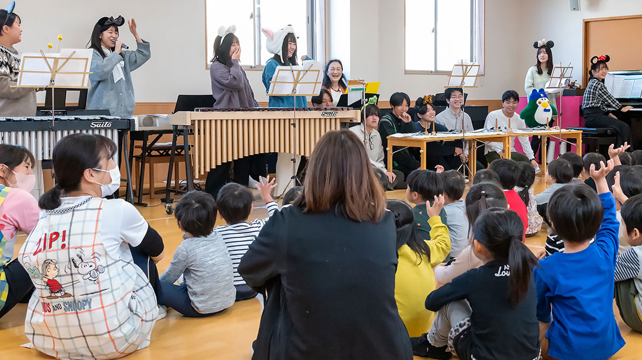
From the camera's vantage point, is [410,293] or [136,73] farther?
[136,73]

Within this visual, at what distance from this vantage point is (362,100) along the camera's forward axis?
7.06 m

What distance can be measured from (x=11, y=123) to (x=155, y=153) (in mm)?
2947

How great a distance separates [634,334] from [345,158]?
5.88 ft

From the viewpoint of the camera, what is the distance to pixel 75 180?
2.57 m

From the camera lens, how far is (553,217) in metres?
2.50

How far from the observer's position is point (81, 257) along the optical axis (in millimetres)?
2503

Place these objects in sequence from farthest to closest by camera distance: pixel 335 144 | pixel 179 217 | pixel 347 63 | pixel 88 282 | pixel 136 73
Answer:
pixel 347 63, pixel 136 73, pixel 179 217, pixel 88 282, pixel 335 144

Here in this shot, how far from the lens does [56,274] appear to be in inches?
99.1

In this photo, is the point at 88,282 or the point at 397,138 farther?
the point at 397,138

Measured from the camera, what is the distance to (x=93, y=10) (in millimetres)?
7498

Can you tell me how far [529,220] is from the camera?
15.5 ft

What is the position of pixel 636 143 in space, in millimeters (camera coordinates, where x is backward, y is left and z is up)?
(-9435, -4350, 507)

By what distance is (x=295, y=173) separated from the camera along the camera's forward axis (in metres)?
6.44

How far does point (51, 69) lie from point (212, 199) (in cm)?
239

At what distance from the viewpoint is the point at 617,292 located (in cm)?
293

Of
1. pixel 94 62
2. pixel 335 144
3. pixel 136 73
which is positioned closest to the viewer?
pixel 335 144

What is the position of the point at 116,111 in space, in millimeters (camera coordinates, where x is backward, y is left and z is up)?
(-6476, 1943, 654)

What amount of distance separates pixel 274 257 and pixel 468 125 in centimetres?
630

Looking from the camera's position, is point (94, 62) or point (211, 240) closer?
point (211, 240)

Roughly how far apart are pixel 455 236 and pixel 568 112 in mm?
7334

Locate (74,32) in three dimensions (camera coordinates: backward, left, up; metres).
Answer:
(-7.39, 2.68, 1.60)

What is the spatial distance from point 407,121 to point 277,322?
18.3 feet
